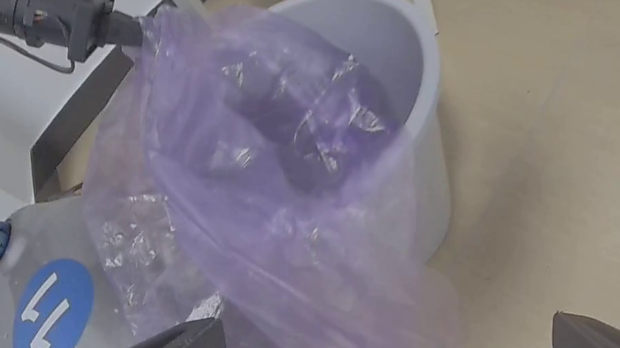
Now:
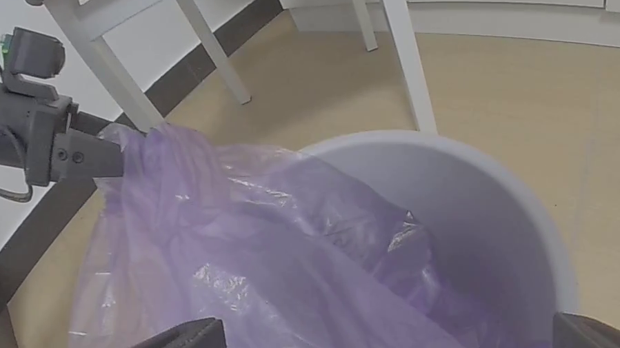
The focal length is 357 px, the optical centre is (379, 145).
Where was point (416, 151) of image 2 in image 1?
[363, 2]
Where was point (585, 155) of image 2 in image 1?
[571, 53]
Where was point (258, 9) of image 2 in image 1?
out of view
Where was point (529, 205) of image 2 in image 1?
[426, 36]
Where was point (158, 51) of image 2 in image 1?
out of view
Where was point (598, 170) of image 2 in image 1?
[579, 68]
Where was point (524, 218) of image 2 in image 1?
[422, 46]
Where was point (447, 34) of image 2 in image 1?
out of view
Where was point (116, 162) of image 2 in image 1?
moved
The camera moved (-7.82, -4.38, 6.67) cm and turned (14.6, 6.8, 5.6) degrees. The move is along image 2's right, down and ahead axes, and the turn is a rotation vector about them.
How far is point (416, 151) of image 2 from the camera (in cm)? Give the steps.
Match in image 1: (363, 2)
Lens distortion: small
With the camera's turn undone = (363, 2) rotated by (-14.6, -6.8, -5.6) degrees = (313, 103)
Disparity in x = 313 − 416 = -103 px
Pixels from centre = 313 − 379 = -66 px
Depth = (focal length × move right − pixels from centre × move ahead) / disparity = (357 × (-7.82) − (-66) × 6.67) / (-103) = (-2791.74 − (-440.22)) / (-103) = -2351.52 / (-103) = 22.8 cm
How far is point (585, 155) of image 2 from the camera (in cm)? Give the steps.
Match in image 1: (571, 53)
Lens distortion: too large to triangulate
Estimated depth ≈ 46.1 cm
